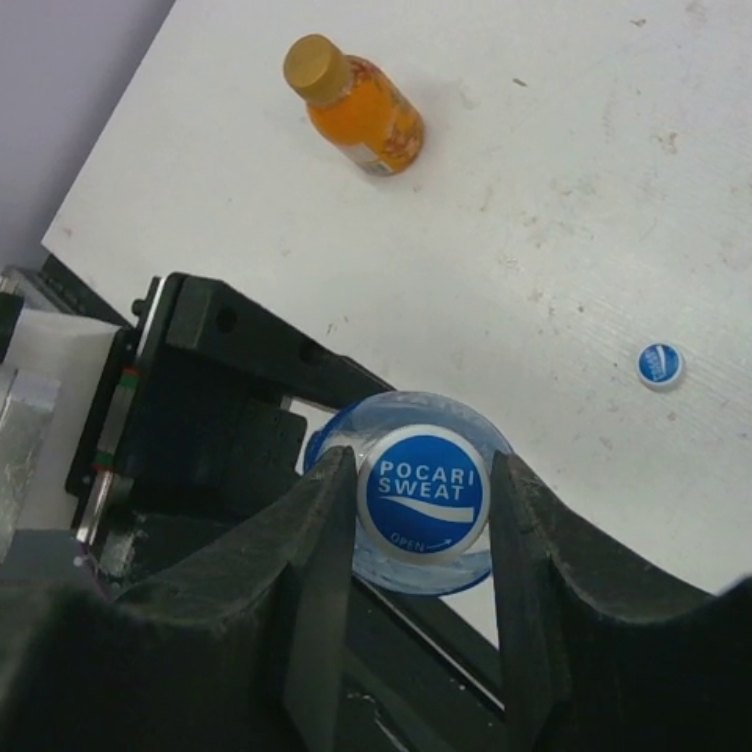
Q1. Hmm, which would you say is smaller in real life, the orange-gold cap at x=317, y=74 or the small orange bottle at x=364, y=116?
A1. orange-gold cap

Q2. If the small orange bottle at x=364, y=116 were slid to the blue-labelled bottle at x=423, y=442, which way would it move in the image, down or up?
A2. down

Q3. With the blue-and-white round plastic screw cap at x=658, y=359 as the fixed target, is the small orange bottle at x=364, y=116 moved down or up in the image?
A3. down

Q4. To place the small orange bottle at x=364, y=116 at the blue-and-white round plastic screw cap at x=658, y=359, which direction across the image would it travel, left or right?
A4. right

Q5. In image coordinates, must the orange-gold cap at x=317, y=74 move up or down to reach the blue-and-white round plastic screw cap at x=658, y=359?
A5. down

